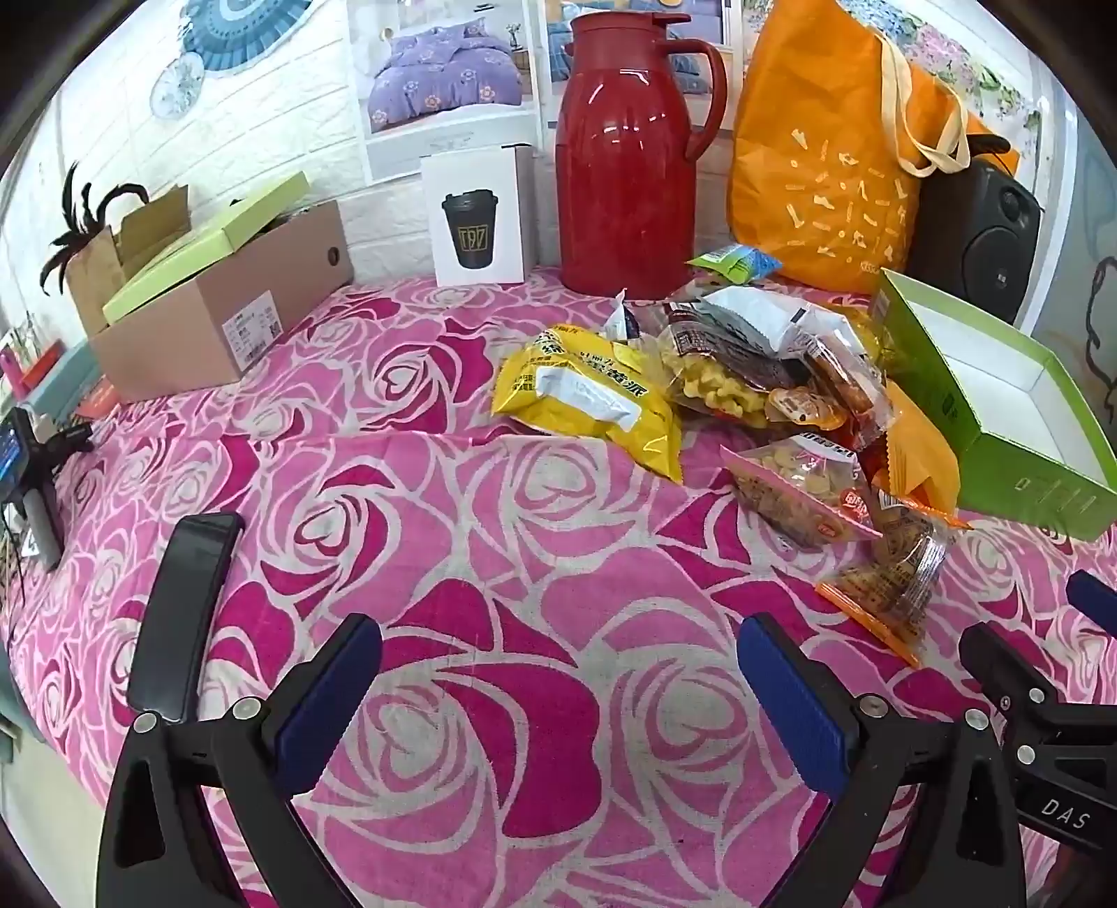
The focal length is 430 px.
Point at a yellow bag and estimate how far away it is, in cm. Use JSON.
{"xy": [572, 383], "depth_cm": 20.8}
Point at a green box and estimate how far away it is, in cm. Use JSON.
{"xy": [238, 216], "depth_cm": 25.8}
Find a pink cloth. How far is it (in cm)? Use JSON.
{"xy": [560, 735], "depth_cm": 14.1}
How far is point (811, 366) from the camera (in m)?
0.181
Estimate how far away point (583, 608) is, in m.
0.176
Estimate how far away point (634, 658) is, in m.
0.160
